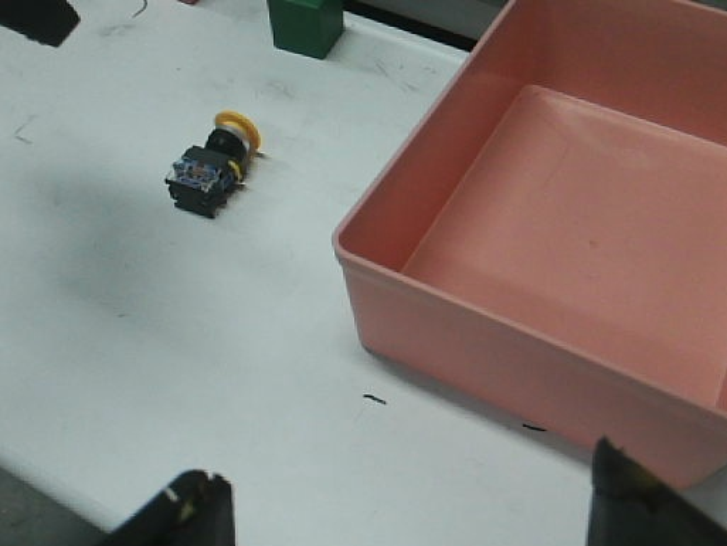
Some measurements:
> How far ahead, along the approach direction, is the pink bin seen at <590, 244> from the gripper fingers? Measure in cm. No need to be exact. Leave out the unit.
39
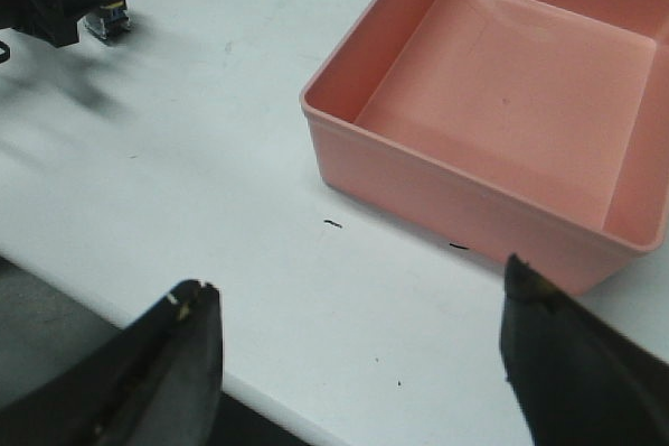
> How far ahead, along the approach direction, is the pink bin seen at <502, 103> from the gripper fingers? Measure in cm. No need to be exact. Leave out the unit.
39
